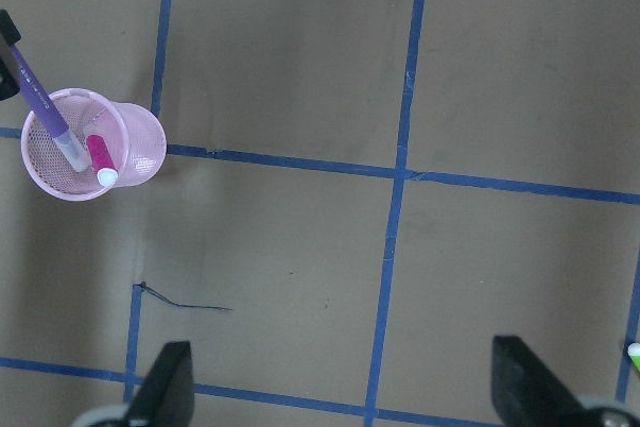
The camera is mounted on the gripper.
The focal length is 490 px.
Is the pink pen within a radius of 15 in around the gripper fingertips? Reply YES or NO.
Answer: YES
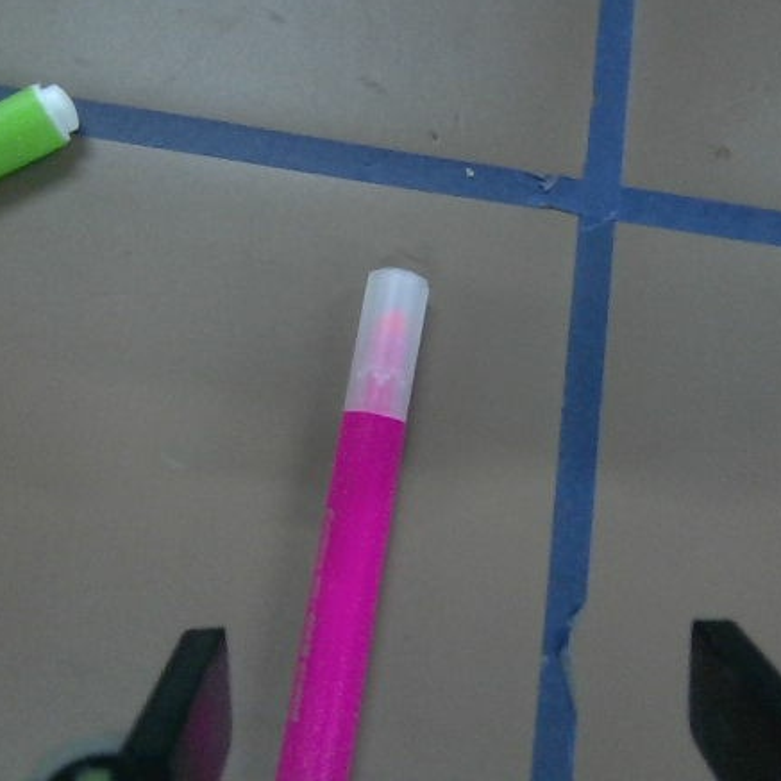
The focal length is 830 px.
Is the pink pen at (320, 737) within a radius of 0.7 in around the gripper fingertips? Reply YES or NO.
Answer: NO
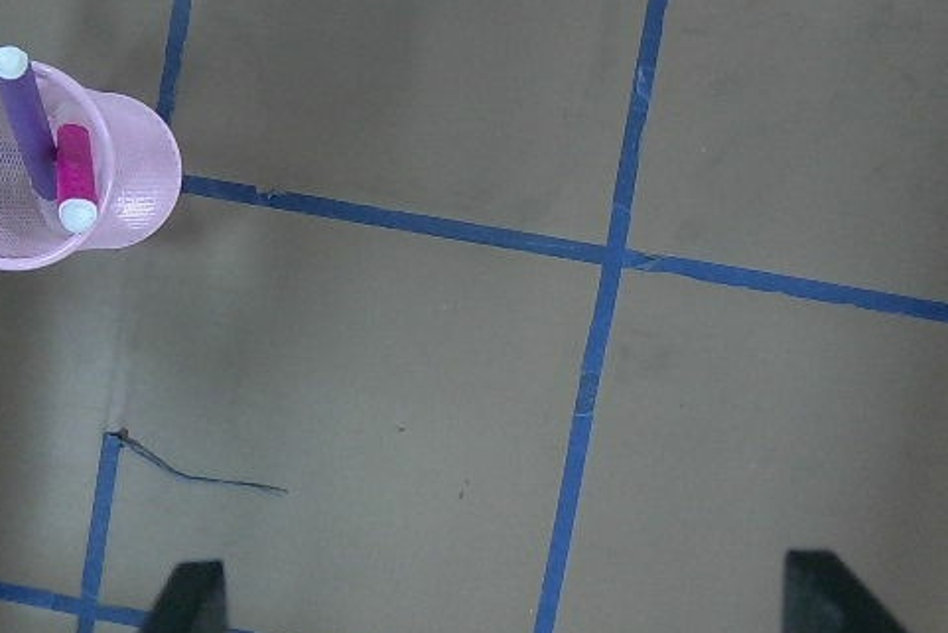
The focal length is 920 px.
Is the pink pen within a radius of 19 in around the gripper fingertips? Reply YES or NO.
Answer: YES
